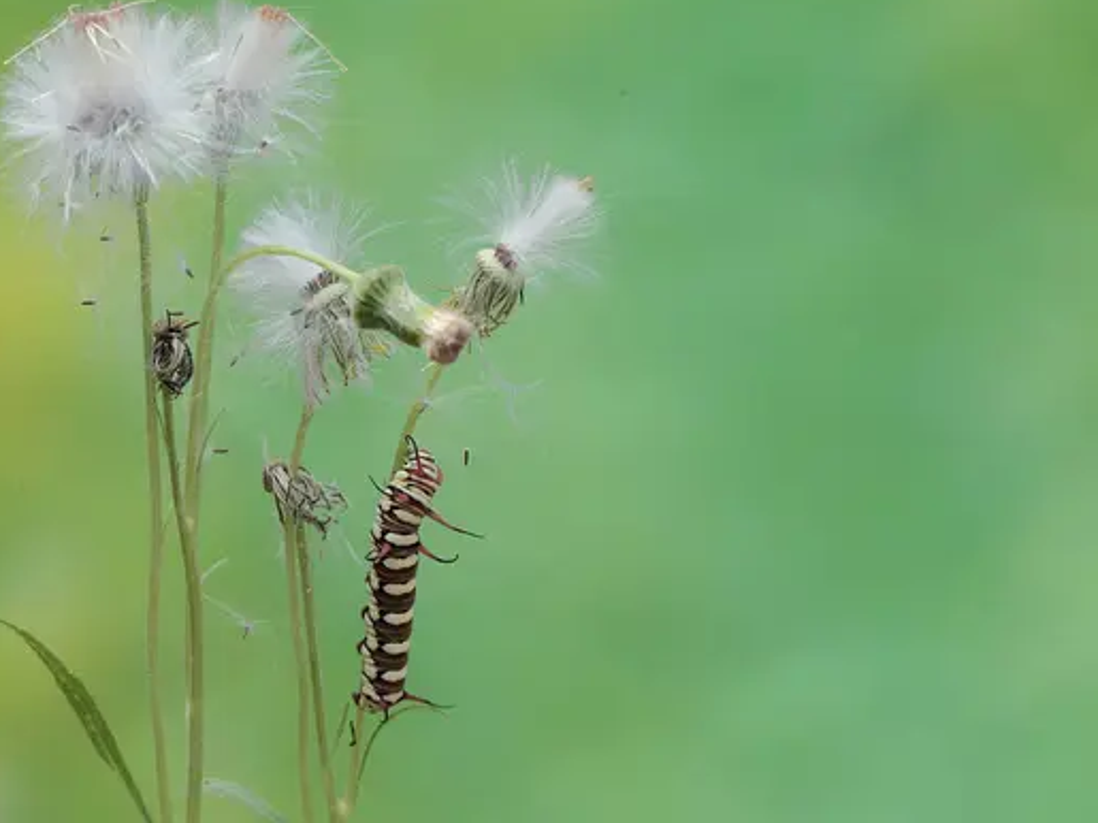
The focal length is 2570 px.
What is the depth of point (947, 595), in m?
0.419
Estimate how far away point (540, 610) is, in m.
0.417
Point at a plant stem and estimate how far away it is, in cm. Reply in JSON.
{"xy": [205, 359], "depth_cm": 32.9}
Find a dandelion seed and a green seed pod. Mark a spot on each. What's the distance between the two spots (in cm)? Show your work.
Dandelion seed: pixel (107, 105), depth ≈ 32.0 cm
Green seed pod: pixel (408, 314), depth ≈ 30.3 cm
Gap across the image ≈ 4.6 cm
Depth gap = 32.0 - 30.3 = 1.7 cm
Distance = √(gap across the image² + depth gap²) = √(4.6² + 1.7²) = 4.9 cm
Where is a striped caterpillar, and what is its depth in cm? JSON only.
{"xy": [397, 581], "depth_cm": 33.1}
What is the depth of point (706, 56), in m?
0.422
